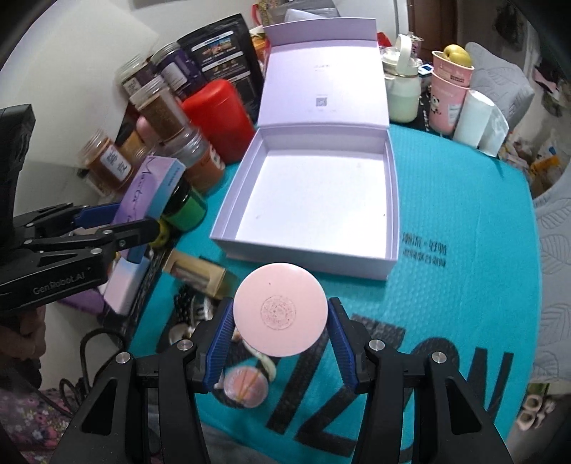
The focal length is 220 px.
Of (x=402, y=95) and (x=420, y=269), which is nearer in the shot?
(x=420, y=269)

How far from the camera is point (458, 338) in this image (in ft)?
0.616

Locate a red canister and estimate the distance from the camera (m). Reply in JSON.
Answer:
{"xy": [217, 118], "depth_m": 0.318}

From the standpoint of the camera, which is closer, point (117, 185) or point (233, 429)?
point (233, 429)

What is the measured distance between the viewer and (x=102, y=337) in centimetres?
31.6

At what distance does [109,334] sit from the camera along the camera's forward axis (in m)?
0.314

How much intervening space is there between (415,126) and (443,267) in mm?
317

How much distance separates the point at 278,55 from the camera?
1.072 feet

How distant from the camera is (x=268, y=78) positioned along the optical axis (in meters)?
0.336

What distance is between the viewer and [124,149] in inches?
11.74

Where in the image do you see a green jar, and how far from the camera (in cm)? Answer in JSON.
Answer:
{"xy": [186, 207], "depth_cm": 32.2}

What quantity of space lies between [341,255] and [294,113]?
0.846 ft

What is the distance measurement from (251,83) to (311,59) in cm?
13.5

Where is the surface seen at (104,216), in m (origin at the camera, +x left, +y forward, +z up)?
(0.186, 0.175, 0.029)

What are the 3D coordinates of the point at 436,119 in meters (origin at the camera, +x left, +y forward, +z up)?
(-0.322, 0.316, 0.257)

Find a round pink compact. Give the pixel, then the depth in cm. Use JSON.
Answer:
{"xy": [280, 314], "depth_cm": 9.9}

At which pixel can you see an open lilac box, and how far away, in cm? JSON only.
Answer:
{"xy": [314, 199], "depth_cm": 32.1}

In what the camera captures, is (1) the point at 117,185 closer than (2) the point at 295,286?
No

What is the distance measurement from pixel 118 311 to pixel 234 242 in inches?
10.39

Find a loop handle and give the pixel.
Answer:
(404, 55)

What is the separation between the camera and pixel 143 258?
338mm

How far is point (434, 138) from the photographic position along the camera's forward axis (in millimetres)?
311
